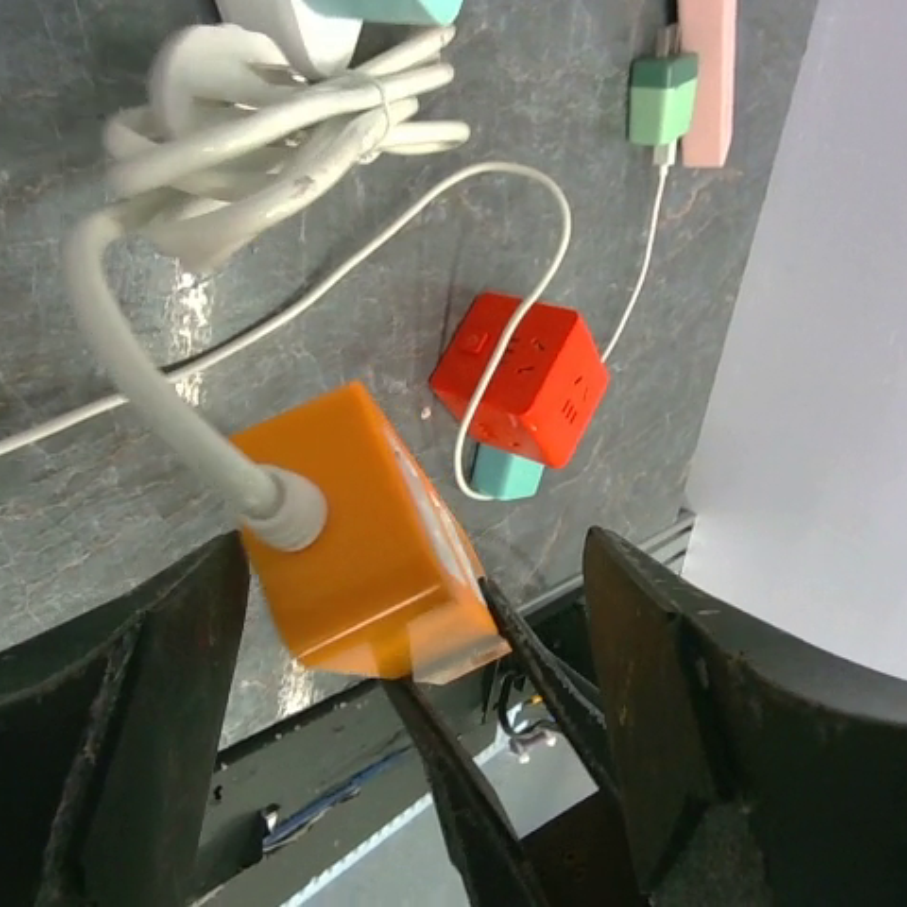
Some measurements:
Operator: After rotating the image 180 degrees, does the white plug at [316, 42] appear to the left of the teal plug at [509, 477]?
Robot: no
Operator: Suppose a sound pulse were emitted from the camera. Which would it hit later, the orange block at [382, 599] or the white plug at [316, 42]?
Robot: the white plug
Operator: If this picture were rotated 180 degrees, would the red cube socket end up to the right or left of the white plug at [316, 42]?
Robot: left
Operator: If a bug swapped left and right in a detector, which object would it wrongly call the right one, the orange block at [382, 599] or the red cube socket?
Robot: the orange block
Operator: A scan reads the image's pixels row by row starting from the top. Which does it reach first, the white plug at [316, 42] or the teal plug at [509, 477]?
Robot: the white plug
